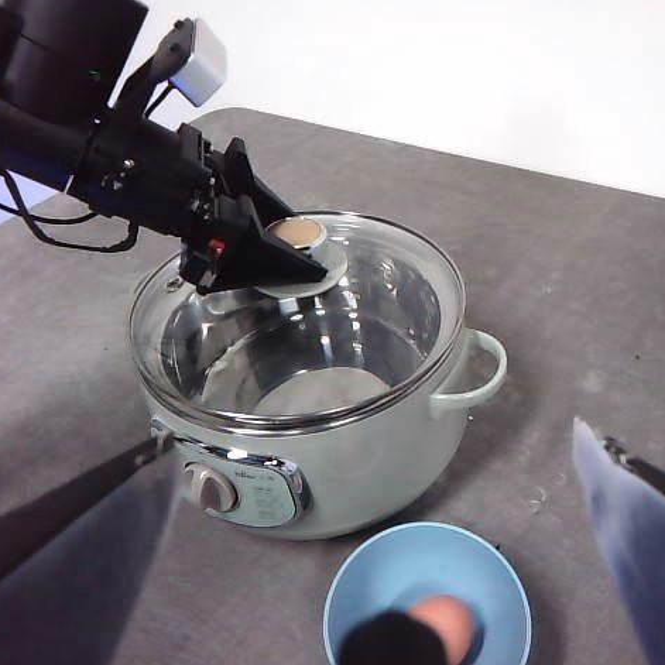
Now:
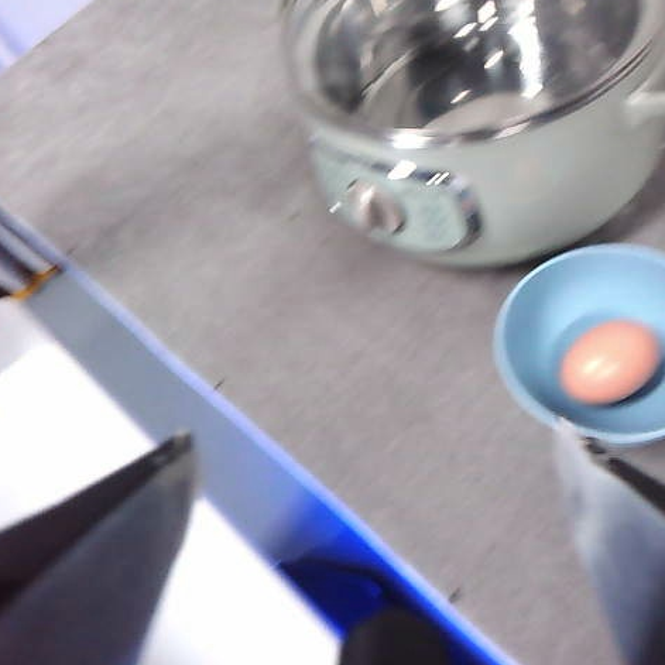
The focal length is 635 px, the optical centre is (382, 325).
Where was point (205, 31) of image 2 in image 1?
[54, 296]
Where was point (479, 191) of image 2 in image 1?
[308, 473]
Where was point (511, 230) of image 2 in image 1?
[339, 506]
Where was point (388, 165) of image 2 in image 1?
[224, 450]
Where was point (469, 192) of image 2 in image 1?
[299, 474]
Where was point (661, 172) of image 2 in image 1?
[468, 444]
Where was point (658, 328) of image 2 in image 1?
[471, 600]
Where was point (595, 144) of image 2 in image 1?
[405, 432]
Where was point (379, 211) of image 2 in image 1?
[213, 491]
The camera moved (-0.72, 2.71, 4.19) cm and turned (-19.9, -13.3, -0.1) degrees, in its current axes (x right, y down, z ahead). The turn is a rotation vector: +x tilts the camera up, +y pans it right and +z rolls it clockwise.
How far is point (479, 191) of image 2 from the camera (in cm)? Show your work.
Same point in image 1: (308, 473)
Lens distortion: small
Corrected for the turn = (308, 473) rotated by (19.9, 13.3, 0.1) degrees = (458, 249)
Parallax in y = 249 - 191 = 58 px
Pixels from centre = 249 - 325 = -76 px
Depth = (focal length * move down - pixels from centre * move ahead) / parallax = (635 * 2.71 - (-76) * 4.19) / 58 = (1720.85 - (-318.44)) / 58 = 2039.29 / 58 = 35.2 cm
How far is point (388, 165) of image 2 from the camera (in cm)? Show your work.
Same point in image 1: (224, 450)
Lens distortion: small
Corrected for the turn = (224, 450) rotated by (19.9, 13.3, 0.1) degrees = (376, 226)
Parallax in y = 226 - 165 = 61 px
Pixels from centre = 226 - 325 = -99 px
Depth = (focal length * move down - pixels from centre * move ahead) / parallax = (635 * 2.71 - (-99) * 4.19) / 61 = (1720.85 - (-414.81)) / 61 = 2135.66 / 61 = 35.0 cm
